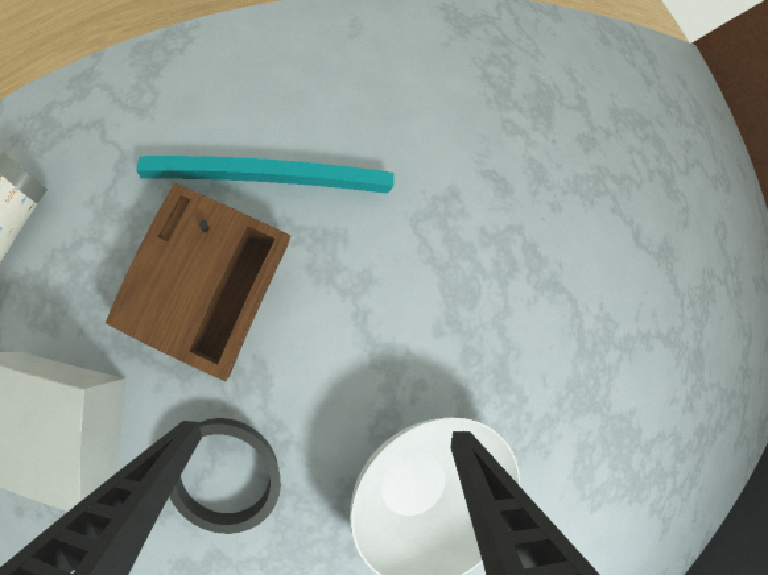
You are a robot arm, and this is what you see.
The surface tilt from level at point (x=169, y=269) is 0°.
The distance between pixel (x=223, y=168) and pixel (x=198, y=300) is 11.3 centimetres.
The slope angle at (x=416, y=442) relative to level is 43°.
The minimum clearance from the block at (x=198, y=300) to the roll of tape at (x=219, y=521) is 3.4 centimetres.
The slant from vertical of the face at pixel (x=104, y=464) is 0°.
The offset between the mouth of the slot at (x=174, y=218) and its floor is 0.5 centimetres.
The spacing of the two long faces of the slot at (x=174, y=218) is 0.9 centimetres.
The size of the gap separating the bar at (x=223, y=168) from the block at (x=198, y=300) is 1.9 centimetres.
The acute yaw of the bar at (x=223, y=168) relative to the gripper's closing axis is 1°.
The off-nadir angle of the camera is 20°.
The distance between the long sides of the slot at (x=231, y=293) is 2.3 centimetres.
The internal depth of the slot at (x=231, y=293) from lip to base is 3.4 centimetres.
